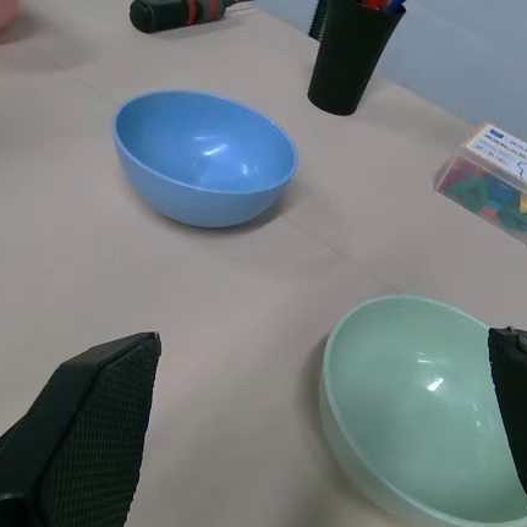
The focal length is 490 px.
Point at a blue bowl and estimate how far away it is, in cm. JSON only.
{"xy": [206, 158], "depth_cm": 39.4}
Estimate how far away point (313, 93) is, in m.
0.563
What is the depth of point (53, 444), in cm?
6.1
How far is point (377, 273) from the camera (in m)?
0.391
